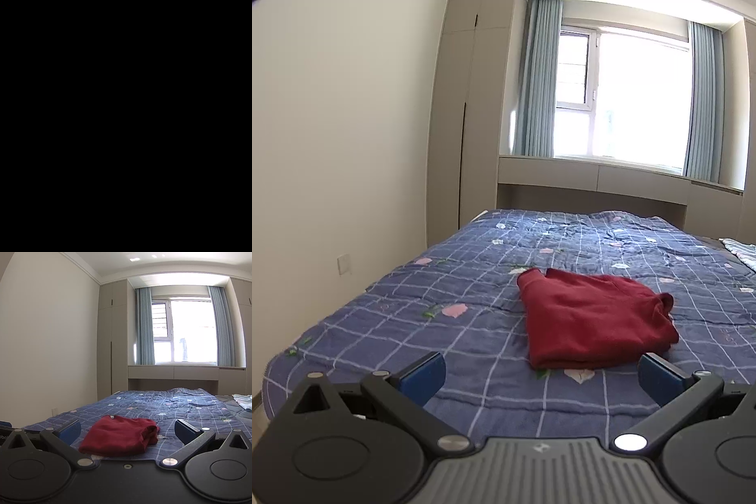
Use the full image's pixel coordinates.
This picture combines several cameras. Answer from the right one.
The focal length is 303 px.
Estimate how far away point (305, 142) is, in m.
0.85
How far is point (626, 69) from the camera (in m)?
2.14
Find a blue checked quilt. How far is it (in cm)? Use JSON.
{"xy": [466, 326], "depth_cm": 44.1}
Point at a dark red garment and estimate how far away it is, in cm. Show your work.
Pixel: (593, 322)
Edges: (525, 318), (670, 318)
Apparent size = 670 - 525 = 145 px
Actual size: about 20.4 cm
Distance = focal length * actual size / apparent size = 303 * 20.4 / 145 = 42.6 cm
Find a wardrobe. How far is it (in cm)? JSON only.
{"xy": [466, 122], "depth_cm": 187.9}
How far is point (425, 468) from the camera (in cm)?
5.1
